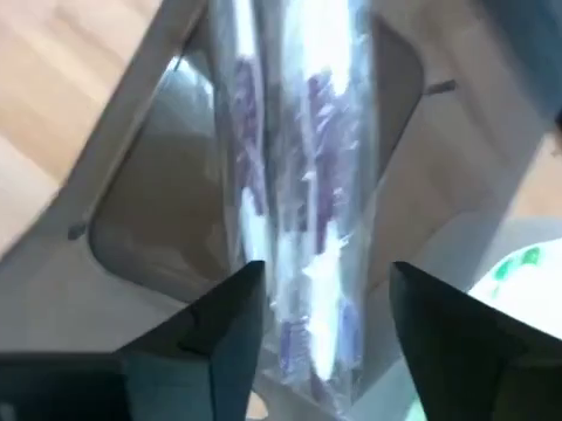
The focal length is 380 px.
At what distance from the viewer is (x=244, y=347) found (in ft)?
0.262

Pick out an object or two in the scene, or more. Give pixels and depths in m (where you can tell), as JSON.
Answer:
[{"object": "grey tray", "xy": [141, 222], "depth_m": 0.176}, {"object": "clear wrapper", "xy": [293, 139]}]

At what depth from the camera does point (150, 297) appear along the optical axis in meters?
0.182

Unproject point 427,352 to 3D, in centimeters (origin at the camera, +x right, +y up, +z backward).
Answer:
(3.2, -3.1, -8.1)

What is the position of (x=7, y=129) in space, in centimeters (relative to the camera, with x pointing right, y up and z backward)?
(-11.0, 3.3, -15.6)

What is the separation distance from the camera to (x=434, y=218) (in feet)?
0.733

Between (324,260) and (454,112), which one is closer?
(324,260)

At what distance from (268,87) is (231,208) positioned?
0.051 meters

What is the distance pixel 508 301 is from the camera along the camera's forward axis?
0.667 ft

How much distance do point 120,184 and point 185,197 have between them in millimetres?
29

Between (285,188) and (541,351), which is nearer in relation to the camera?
(541,351)

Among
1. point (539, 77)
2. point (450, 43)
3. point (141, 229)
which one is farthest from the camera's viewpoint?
point (539, 77)

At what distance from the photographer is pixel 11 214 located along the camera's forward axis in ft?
0.527

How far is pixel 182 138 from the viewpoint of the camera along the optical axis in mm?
175

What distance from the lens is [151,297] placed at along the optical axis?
0.182 meters

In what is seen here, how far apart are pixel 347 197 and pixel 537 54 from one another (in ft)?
0.593

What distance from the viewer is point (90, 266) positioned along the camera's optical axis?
0.172 m

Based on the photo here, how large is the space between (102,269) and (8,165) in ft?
0.186
